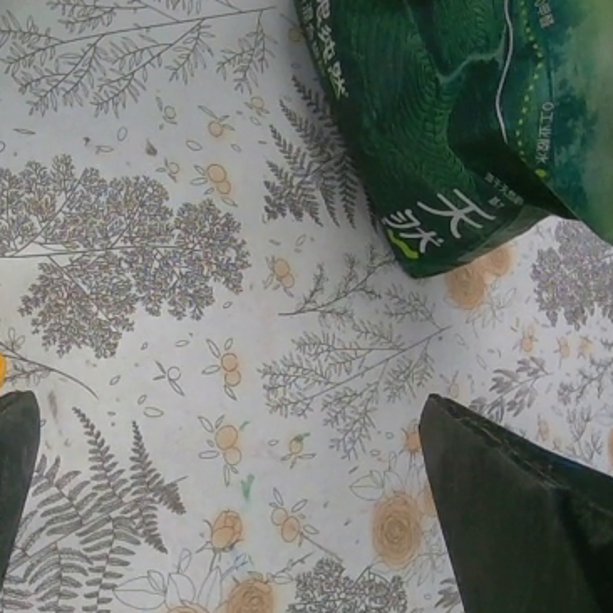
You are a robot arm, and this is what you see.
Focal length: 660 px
Operator: Of left or right, which half of the picture contains the part of the green bag at (501, 61)?
Robot: Right
Operator: Which of the image's two halves, right or left, should you print if you want the part of the green bag at (501, 61) out of the print?
Robot: Left
